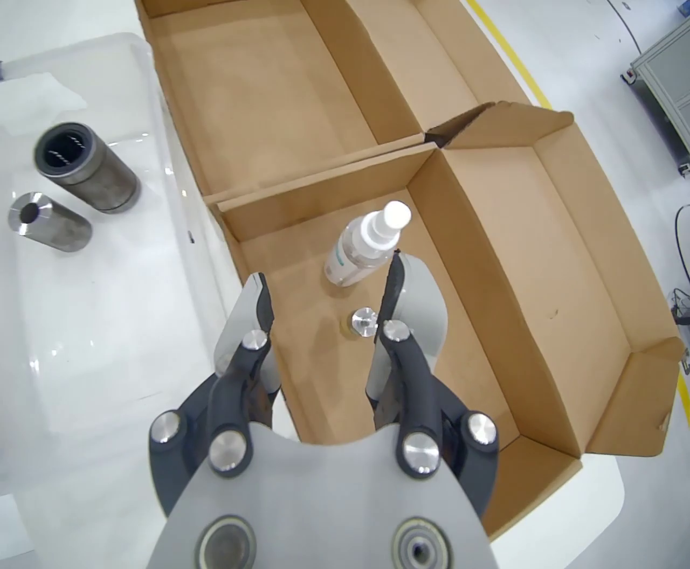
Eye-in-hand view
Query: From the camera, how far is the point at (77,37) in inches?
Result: 11.0 inches
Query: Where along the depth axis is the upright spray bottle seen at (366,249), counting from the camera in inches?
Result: 6.5 inches
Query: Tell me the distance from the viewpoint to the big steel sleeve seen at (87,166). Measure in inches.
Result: 7.4 inches
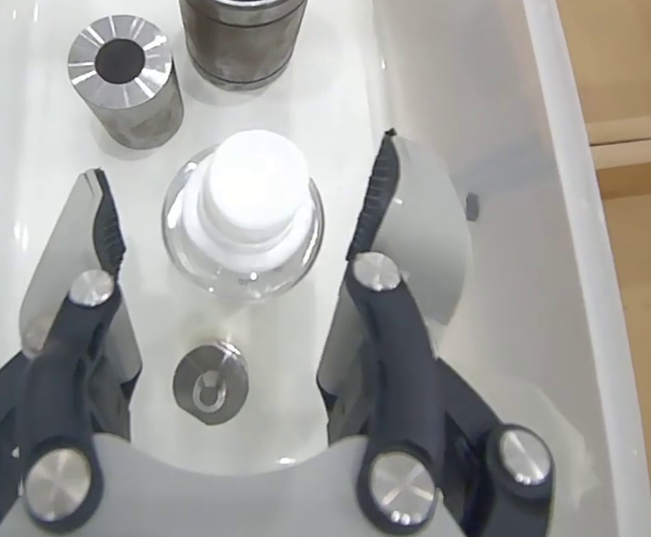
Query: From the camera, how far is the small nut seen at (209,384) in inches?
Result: 5.8 inches
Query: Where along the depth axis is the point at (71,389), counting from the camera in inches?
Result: 2.7 inches
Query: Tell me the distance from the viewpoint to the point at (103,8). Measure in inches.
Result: 7.4 inches
